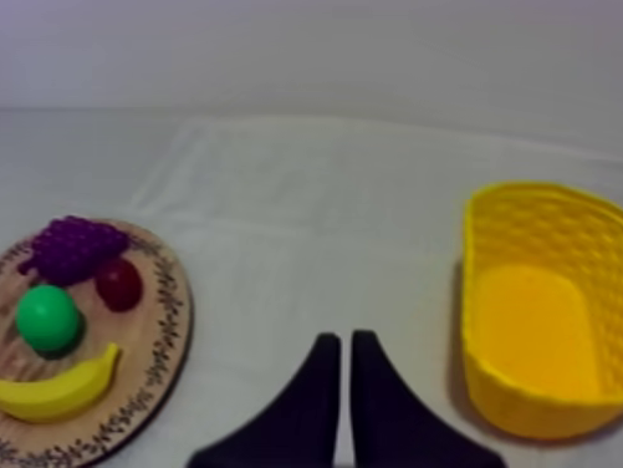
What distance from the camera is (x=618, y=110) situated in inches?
21.67

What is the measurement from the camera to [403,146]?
0.614 m

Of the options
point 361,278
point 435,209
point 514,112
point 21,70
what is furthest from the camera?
point 21,70

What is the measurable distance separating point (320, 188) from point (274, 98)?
18.5 centimetres

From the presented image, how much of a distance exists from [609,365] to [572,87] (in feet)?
1.241

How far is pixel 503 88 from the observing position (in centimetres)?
58.3

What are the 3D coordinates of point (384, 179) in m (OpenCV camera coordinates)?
(0.087, -0.064, 0.568)

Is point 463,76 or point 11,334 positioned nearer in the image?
point 11,334

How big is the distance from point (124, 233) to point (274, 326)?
0.195 m

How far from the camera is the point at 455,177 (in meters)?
0.568

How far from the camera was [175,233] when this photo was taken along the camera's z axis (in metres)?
0.519

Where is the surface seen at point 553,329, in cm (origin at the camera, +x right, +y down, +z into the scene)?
(22.7, 9.1, 41.0)

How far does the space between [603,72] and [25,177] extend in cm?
81.1

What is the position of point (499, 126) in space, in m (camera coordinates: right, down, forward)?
(0.255, -0.149, 0.617)

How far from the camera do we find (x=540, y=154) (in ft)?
1.967

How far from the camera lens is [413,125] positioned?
64.5cm

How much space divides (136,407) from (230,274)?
165 mm

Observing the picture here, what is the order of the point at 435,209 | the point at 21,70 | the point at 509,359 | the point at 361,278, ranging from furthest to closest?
1. the point at 21,70
2. the point at 435,209
3. the point at 361,278
4. the point at 509,359

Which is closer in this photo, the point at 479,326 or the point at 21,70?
the point at 479,326

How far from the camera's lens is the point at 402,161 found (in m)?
0.592

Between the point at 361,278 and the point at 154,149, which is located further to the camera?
the point at 154,149

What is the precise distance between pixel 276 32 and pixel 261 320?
1.274 feet

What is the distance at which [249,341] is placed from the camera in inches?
16.59
